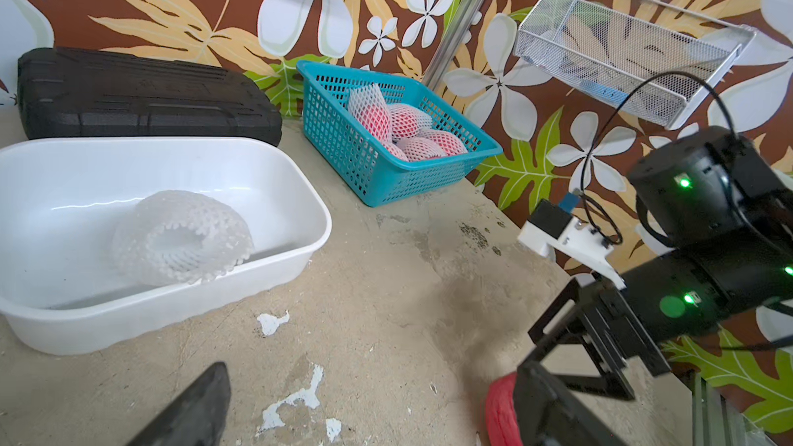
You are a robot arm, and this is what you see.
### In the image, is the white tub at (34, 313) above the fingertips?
Yes.

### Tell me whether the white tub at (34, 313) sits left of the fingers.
yes

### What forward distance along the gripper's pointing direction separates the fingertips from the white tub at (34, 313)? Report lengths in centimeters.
7.0 centimeters from the fingertips.

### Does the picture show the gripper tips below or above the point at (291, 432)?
In the picture, the gripper tips are above the point at (291, 432).

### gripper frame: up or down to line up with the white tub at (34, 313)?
You'd move down.

